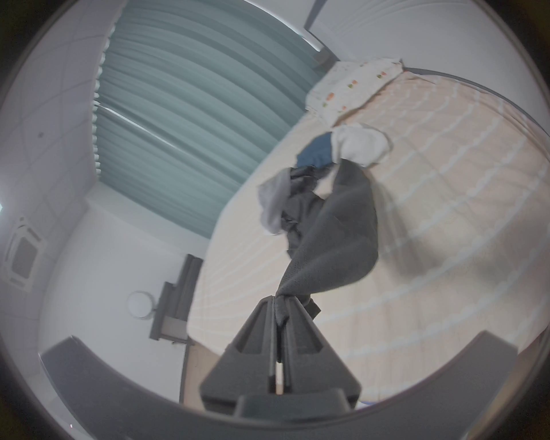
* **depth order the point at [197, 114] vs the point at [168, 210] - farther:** The point at [168, 210]
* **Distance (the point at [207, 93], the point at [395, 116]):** 1.56 m
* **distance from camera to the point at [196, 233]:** 2.83 m
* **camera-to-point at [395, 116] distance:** 0.31 m
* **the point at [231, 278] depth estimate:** 0.71 m
